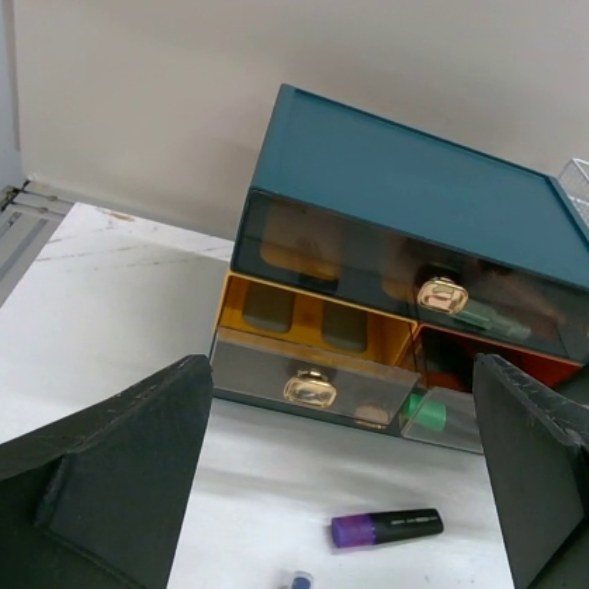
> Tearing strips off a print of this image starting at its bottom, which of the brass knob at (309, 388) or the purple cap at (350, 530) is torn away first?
the purple cap
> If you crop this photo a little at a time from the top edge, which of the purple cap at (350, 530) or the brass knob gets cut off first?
the brass knob
